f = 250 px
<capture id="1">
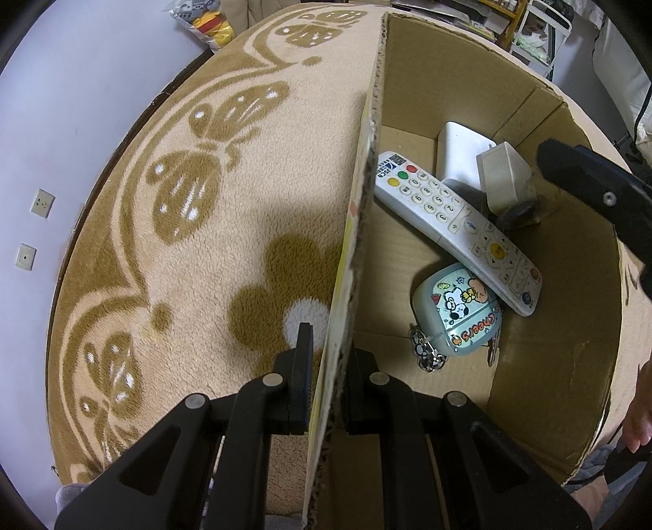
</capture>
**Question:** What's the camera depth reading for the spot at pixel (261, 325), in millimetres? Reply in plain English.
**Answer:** The image puts the spot at pixel (261, 325) at a depth of 161 millimetres.

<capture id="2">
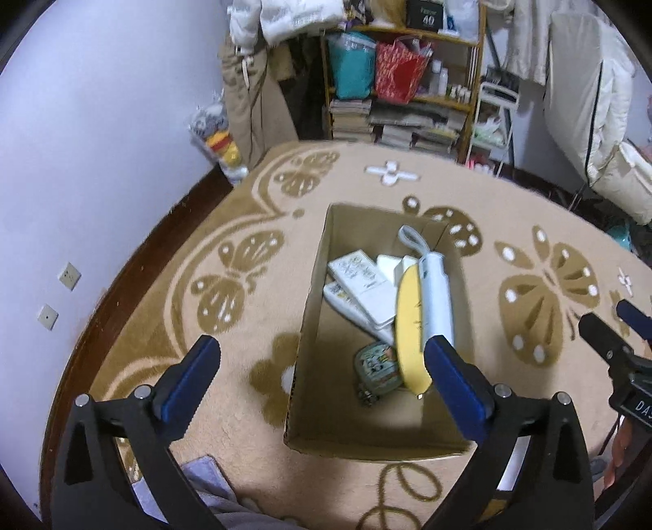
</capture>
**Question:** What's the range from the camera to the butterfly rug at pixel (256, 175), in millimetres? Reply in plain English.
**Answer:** The camera is separated from the butterfly rug at pixel (256, 175) by 536 millimetres.

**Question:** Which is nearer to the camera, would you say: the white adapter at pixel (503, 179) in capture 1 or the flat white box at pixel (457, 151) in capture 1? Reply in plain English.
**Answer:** Of the white adapter at pixel (503, 179) in capture 1 and the flat white box at pixel (457, 151) in capture 1, nearest the camera position is the white adapter.

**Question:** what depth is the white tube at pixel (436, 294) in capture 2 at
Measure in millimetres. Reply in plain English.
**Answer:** The range from the camera to the white tube at pixel (436, 294) in capture 2 is 229 millimetres.

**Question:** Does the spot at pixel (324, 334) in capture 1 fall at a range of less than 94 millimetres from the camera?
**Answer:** no

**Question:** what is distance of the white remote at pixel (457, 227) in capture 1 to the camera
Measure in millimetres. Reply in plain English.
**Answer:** Seen from the camera, the white remote at pixel (457, 227) in capture 1 lies at a depth of 133 millimetres.

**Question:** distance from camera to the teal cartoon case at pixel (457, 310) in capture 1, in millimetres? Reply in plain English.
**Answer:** The z-distance from the camera to the teal cartoon case at pixel (457, 310) in capture 1 is 131 millimetres.

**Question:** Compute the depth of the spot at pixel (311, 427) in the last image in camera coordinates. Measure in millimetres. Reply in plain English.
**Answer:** The spot at pixel (311, 427) in the last image appears at a camera distance of 229 millimetres.

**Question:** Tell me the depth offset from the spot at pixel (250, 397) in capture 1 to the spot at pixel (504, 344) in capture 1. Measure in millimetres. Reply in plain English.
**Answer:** How much farther the spot at pixel (504, 344) in capture 1 is than the spot at pixel (250, 397) in capture 1 from the camera: 83 millimetres.

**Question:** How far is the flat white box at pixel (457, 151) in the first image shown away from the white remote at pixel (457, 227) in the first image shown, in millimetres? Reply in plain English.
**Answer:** The direct distance between the flat white box at pixel (457, 151) in the first image shown and the white remote at pixel (457, 227) in the first image shown works out to 65 millimetres.

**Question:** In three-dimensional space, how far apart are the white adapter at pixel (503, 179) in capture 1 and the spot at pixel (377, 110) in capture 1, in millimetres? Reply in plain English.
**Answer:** The direct distance between the white adapter at pixel (503, 179) in capture 1 and the spot at pixel (377, 110) in capture 1 works out to 116 millimetres.

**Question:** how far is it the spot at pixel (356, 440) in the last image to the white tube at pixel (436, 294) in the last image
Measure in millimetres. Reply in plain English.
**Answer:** Between the spot at pixel (356, 440) in the last image and the white tube at pixel (436, 294) in the last image, the distance is 174 millimetres.

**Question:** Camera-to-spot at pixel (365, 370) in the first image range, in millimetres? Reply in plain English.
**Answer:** The spot at pixel (365, 370) in the first image lies at roughly 81 millimetres from the camera.

